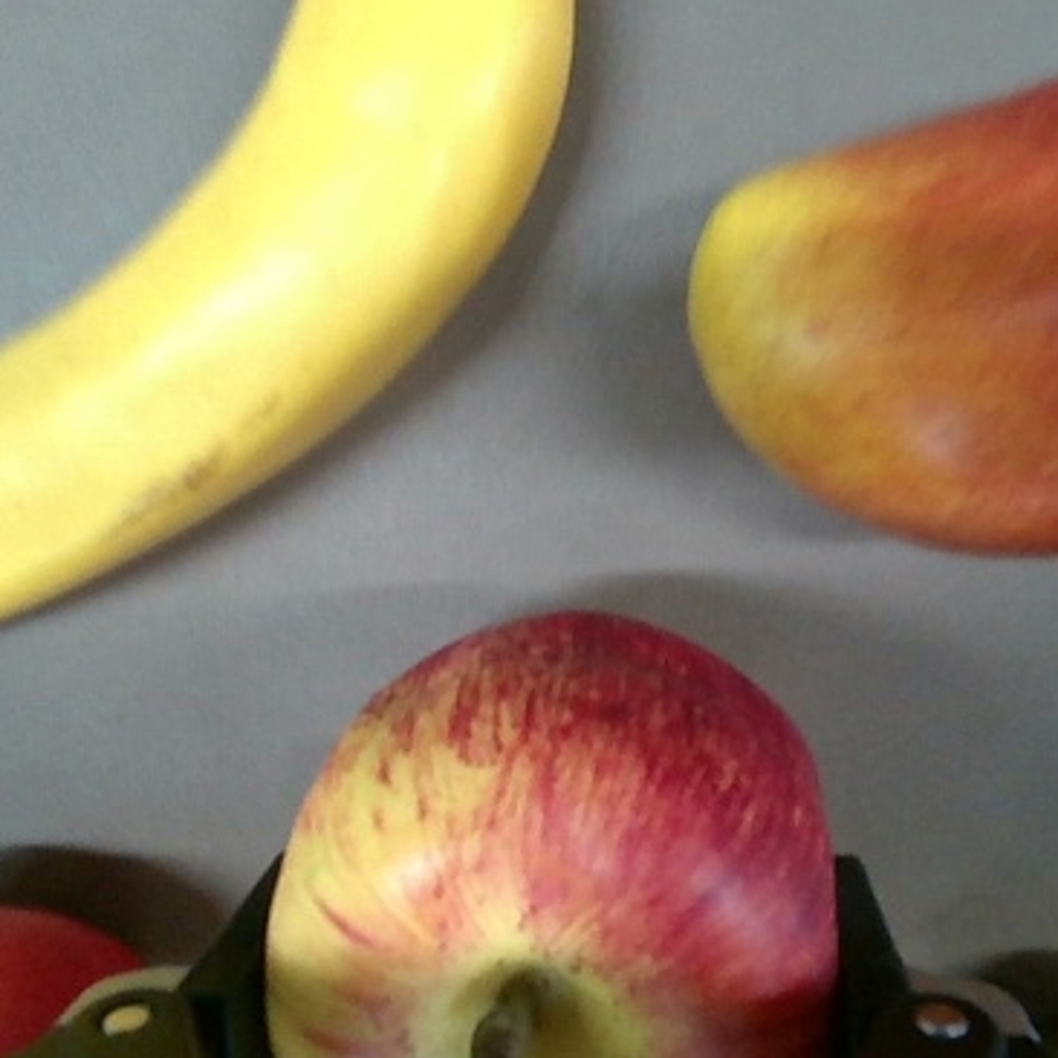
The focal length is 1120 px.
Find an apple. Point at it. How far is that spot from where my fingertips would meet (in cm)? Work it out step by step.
Where the fingertips would meet: pixel (566, 942), depth ≈ 16.4 cm
Apple: pixel (553, 952), depth ≈ 11.7 cm
Ahead = object depth - fingertip depth = 11.7 - 16.4 = -4.7 cm
Right of the fingertips ≈ 0.2 cm
Down from the fingertips ≈ -1.7 cm
Straight-line distance = √(ahead² + right² + down²) = √((-4.7)² + 0.2² + (-1.7)²) = 5.0 cm
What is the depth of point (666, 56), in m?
0.178
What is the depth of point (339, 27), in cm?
14.7
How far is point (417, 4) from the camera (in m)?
0.146
